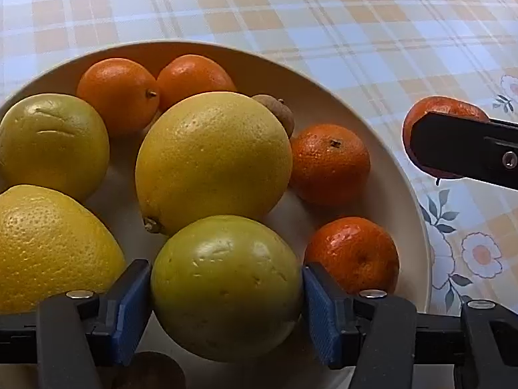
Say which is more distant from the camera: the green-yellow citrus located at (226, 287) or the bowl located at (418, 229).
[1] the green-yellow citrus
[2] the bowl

2

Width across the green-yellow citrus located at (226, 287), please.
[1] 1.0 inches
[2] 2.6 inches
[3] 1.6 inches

3

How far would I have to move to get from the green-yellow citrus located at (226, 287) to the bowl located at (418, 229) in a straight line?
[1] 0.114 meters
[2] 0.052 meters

1

